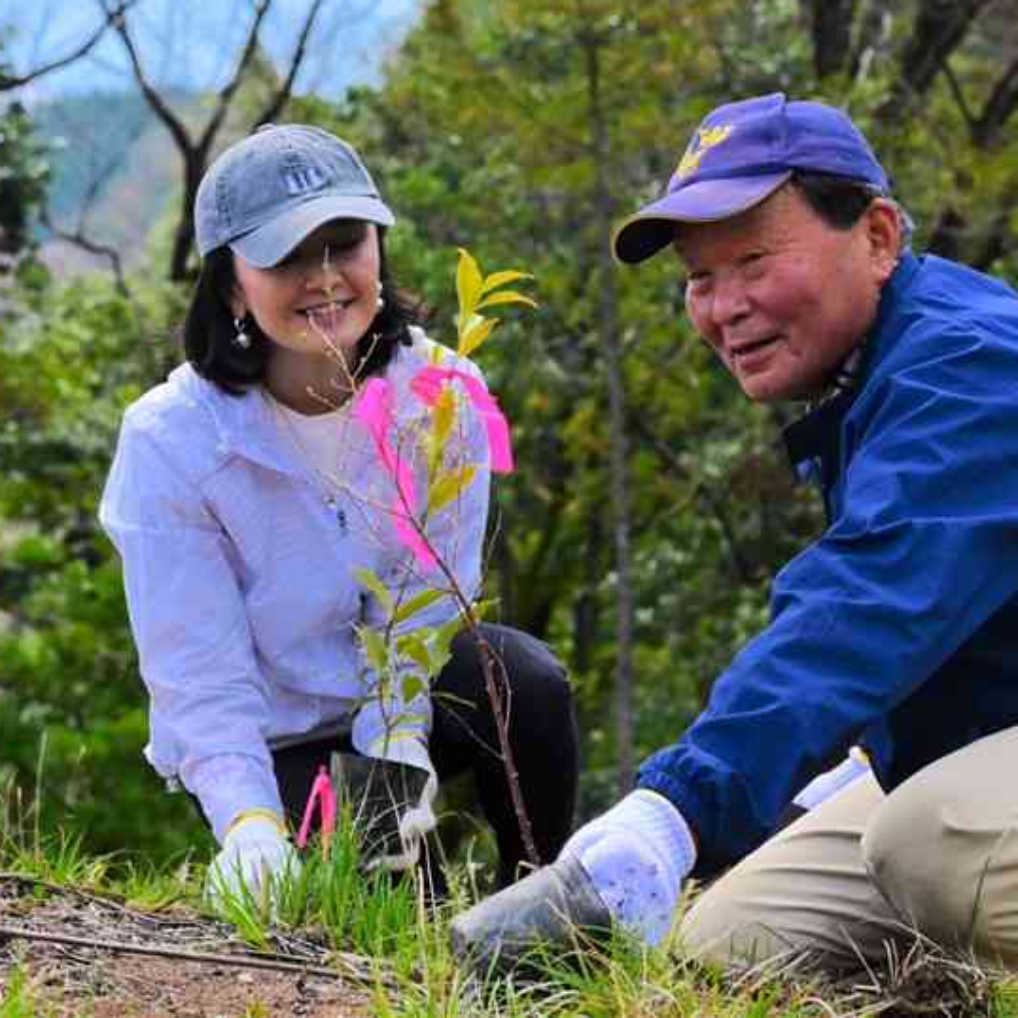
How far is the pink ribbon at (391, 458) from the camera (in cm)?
343.6
